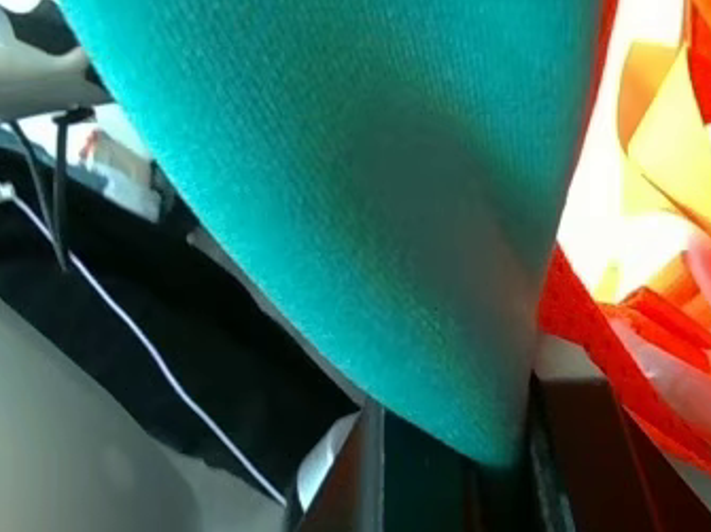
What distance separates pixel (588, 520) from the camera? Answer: 2.4 inches
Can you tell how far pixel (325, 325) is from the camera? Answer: 2.6 inches
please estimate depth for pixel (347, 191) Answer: 2.5 inches
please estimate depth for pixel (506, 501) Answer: 2.8 inches
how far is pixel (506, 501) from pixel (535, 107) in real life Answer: 1.3 inches
